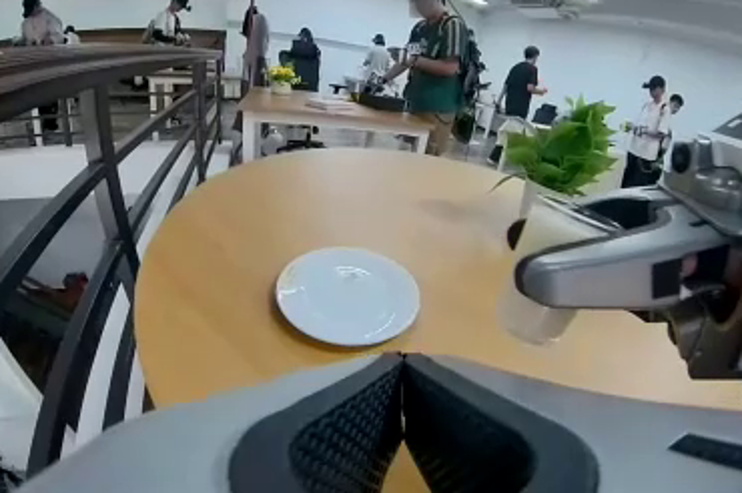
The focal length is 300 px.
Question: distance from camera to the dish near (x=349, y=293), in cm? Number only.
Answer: 31.9

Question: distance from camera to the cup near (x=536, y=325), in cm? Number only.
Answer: 15.5

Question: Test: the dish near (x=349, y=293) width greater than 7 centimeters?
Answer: Yes.

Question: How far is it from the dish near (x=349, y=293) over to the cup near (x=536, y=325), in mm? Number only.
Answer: 211

